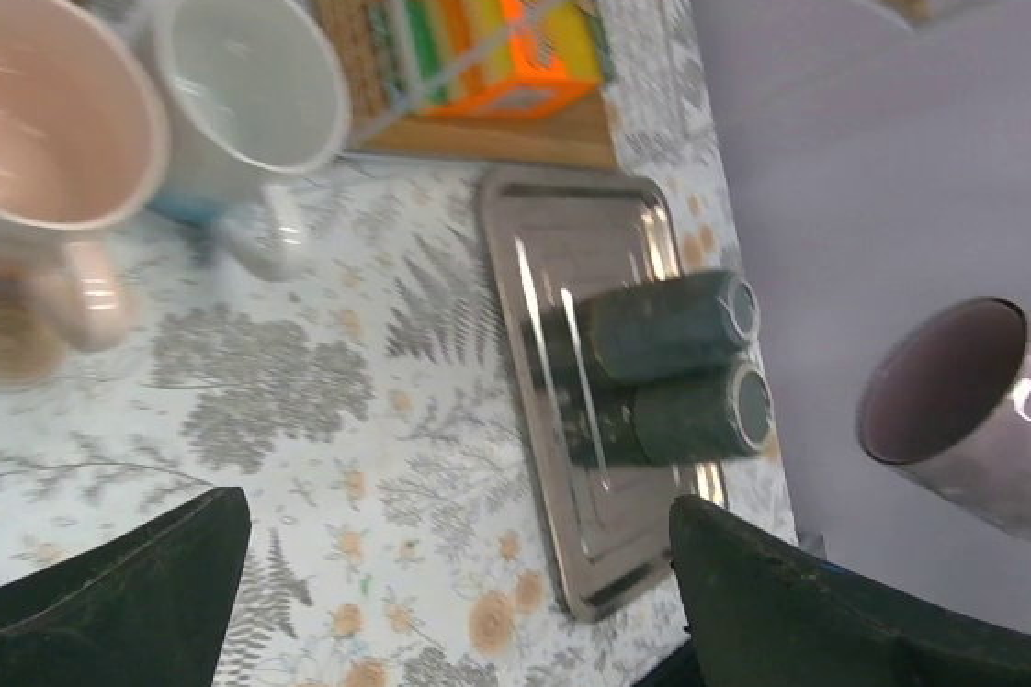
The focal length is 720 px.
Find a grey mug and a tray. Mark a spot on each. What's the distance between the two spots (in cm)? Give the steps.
Grey mug: pixel (962, 412), depth ≈ 32.8 cm
Tray: pixel (574, 237), depth ≈ 59.1 cm
Gap in the image plane ≈ 20.1 cm
Depth gap = 59.1 - 32.8 = 26.3 cm
Straight-line distance = √(gap in the image plane² + depth gap²) = √(20.1² + 26.3²) = 33.1 cm
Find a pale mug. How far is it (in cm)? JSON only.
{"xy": [26, 118], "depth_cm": 30.4}
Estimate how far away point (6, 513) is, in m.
0.301
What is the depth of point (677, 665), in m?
0.631
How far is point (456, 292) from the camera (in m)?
0.494
